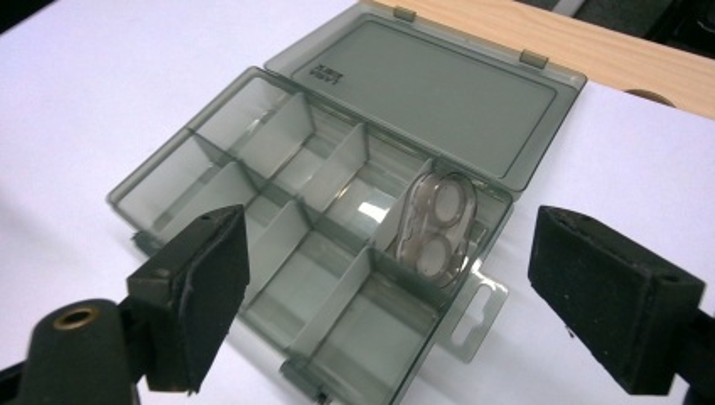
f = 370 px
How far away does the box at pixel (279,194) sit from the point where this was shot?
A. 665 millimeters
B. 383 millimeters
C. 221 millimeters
C.
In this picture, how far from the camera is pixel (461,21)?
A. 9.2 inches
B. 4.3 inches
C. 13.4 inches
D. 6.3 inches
C.
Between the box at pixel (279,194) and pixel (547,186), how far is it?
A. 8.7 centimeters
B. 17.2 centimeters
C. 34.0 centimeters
B.
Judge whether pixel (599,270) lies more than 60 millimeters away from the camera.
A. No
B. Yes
B.
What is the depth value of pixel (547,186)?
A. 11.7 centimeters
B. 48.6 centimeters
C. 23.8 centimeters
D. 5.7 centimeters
C.
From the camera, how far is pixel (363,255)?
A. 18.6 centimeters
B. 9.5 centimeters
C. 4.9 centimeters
A.
